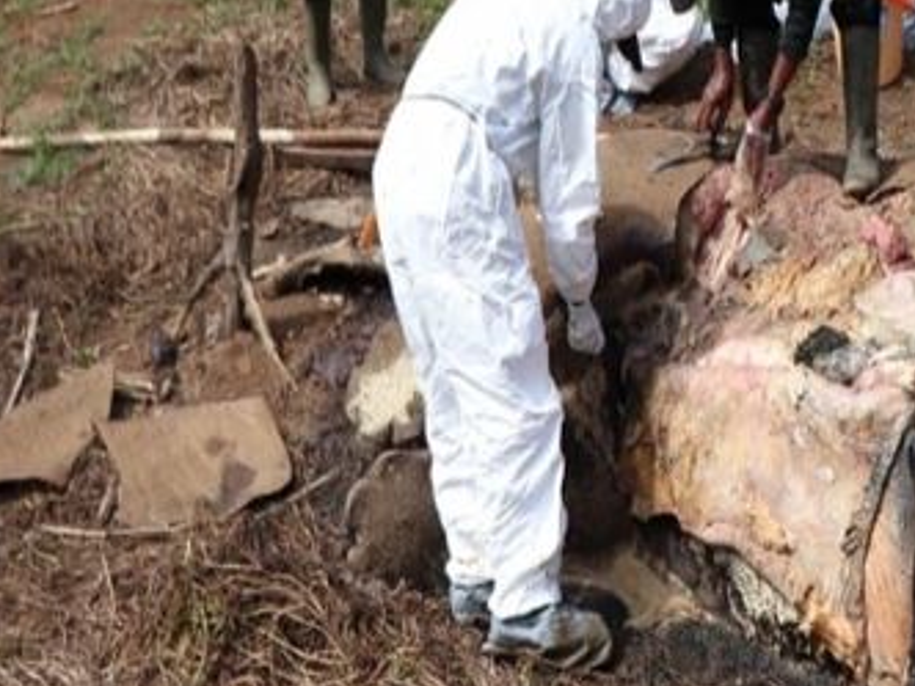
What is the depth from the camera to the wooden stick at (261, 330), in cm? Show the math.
Edges: (238, 275), (284, 386)
Real size across the line of sight ≈ 34.5 cm
Size in the image = √((284 - 238)² + (386 - 275)²) = 120 px
Focal length ≈ 1900 px
Depth = focal length × real size / size in the image = 1900 × 34.5 / 120 = 546.2 cm
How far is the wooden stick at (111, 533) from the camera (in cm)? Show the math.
Edges: (36, 531), (171, 536)
Real size across the line of sight ≈ 34.6 cm
Size in the image = √((171 - 36)² + (536 - 531)²) = 135 px
Depth = focal length × real size / size in the image = 1900 × 34.6 / 135 = 487.0 cm
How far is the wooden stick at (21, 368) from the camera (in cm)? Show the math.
Edges: (38, 307), (10, 412)
Real size across the line of sight ≈ 32.3 cm
Size in the image = √((38 - 10)² + (412 - 307)²) = 109 px
Depth = focal length × real size / size in the image = 1900 × 32.3 / 109 = 563.0 cm
